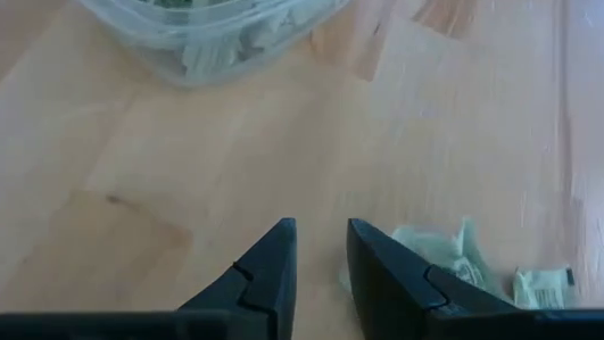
Estimate depth: the spot at pixel (388,15).
(A) 2 cm (B) 9 cm (C) 4 cm (D) 19 cm
D
Quick one: the spot at pixel (82,30) or the spot at pixel (474,133), which is farther out from the camera?
(A) the spot at pixel (474,133) (B) the spot at pixel (82,30)
A
How far is the spot at pixel (347,323) from me, looking through this camera?
(A) 13 cm (B) 25 cm
A
I want to know how far the spot at pixel (601,231) is from the camera.
(A) 17 cm (B) 35 cm
A
